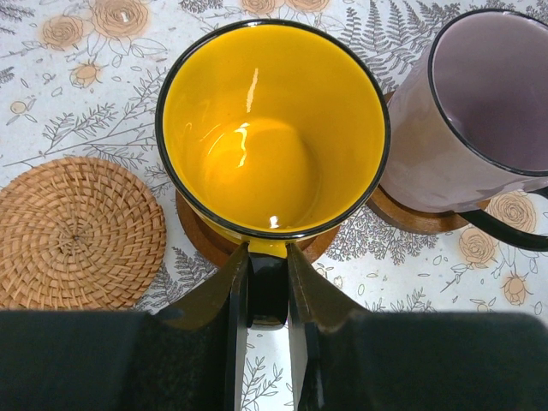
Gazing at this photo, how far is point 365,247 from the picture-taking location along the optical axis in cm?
22.4

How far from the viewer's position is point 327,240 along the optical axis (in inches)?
8.26

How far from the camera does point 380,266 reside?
22.2 centimetres

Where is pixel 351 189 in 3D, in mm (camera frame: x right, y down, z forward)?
(31, -9, 137)

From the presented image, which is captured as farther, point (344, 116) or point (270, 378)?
point (270, 378)

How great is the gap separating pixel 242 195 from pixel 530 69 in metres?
0.171

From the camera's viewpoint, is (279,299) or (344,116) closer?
(279,299)

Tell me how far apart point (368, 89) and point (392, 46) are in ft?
0.569

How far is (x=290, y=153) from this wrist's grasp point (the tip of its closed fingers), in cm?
5.8

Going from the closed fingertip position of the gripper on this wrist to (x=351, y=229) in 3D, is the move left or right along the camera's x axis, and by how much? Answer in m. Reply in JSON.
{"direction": "right", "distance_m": 0.055}

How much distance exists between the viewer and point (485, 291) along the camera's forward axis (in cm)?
22.7

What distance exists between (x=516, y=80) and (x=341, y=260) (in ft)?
0.482

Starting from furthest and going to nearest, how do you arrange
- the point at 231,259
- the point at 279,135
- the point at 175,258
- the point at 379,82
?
the point at 379,82 → the point at 175,258 → the point at 279,135 → the point at 231,259

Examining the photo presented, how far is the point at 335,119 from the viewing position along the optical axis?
0.506ft

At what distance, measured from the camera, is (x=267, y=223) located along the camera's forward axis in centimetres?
17.1

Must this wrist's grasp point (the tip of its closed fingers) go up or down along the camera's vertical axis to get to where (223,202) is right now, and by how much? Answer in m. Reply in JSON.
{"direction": "up", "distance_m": 0.023}

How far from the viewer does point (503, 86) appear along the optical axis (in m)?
0.196

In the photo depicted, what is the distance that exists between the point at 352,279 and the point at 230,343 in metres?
0.161

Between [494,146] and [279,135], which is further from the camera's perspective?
[494,146]

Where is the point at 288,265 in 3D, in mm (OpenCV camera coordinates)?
(4, 20, 122)

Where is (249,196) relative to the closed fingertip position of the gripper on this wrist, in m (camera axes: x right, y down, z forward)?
(-0.010, -0.026, 0.024)

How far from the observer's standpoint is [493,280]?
0.755 ft

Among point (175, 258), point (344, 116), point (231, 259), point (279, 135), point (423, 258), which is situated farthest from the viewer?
point (423, 258)

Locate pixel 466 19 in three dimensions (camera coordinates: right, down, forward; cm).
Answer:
(9.3, -9.4, 16.1)

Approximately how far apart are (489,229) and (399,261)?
0.057m

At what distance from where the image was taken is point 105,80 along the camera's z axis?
0.755 ft

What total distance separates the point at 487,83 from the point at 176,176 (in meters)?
0.196
